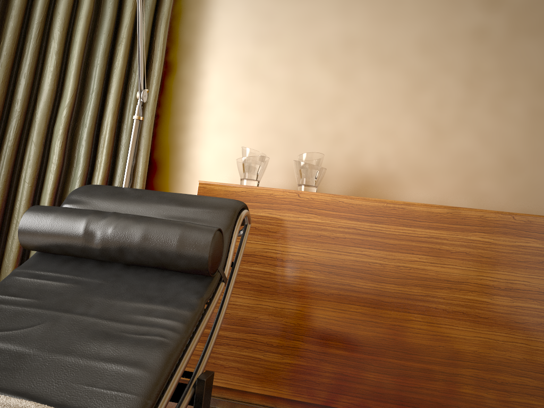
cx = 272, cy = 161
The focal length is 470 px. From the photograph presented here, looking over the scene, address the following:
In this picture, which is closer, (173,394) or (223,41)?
(173,394)

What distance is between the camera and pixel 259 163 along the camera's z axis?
2.12m

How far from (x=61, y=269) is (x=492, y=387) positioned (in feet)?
5.05

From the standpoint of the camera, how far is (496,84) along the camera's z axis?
2339 millimetres

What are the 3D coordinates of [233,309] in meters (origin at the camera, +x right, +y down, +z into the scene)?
(-0.16, 0.60, 1.91)

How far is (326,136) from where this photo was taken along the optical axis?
7.98 ft

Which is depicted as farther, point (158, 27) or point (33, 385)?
point (158, 27)

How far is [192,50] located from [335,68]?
81cm

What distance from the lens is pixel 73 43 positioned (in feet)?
7.25

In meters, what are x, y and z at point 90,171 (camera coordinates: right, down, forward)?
(-0.87, 0.05, 2.24)

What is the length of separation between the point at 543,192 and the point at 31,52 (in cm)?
244

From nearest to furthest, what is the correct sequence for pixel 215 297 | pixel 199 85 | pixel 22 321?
pixel 22 321 < pixel 215 297 < pixel 199 85

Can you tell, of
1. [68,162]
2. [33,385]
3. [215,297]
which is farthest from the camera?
[68,162]

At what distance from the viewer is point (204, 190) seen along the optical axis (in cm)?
203

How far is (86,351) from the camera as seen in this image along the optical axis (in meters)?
1.01

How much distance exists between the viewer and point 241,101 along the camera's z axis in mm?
2540

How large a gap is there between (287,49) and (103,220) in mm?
1593

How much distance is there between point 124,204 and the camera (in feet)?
4.74

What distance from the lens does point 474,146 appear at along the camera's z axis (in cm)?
230

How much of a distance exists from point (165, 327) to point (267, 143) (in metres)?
1.49

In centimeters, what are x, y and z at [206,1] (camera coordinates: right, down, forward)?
(-37, -92, 269)

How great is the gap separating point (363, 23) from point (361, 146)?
67 cm
